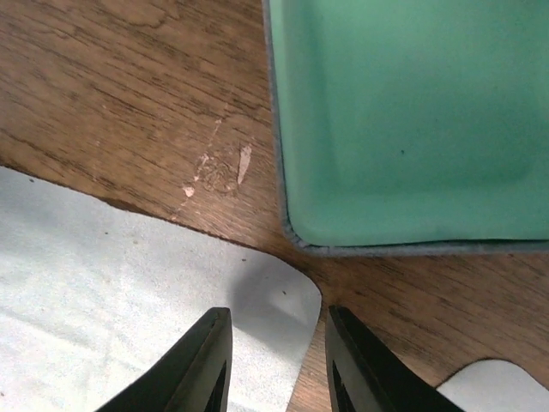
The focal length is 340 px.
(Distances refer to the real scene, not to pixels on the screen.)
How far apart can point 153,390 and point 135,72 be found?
0.255 feet

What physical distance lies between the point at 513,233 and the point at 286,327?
0.064 metres

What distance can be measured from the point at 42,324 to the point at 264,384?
0.082m

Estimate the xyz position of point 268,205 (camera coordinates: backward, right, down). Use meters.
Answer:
(-0.092, -0.001, 0.000)

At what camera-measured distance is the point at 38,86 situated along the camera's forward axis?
0.316 feet

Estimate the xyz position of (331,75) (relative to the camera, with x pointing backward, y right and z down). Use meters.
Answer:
(-0.079, 0.014, -0.031)

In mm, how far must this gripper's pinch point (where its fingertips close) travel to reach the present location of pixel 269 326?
7

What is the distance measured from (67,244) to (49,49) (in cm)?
5.8

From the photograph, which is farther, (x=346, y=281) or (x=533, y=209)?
(x=346, y=281)

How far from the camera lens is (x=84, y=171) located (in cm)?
10.0

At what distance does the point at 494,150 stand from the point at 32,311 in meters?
0.151

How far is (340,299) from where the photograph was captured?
95mm

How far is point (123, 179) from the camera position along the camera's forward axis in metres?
0.098

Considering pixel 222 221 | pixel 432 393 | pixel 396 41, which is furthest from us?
pixel 222 221

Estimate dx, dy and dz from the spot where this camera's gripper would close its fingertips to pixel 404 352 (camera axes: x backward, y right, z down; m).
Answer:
(0.000, 0.036, 0.008)

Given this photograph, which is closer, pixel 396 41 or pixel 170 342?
pixel 396 41

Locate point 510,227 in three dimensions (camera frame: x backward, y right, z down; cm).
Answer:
(-6.8, 4.9, 0.4)

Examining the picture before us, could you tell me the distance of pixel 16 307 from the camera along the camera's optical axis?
118 mm

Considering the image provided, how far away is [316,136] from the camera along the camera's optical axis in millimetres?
80

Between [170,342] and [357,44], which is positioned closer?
[357,44]

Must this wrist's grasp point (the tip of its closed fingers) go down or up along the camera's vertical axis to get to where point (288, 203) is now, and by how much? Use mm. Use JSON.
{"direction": "up", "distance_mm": 35}

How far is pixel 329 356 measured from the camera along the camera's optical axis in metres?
0.095

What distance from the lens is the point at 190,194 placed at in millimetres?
96

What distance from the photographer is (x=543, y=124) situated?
0.074m

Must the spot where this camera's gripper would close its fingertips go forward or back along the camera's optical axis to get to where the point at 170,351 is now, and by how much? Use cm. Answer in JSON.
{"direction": "back", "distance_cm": 2.7}

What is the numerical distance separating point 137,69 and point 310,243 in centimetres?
6.5

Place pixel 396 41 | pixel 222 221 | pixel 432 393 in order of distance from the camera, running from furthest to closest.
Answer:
pixel 222 221, pixel 396 41, pixel 432 393
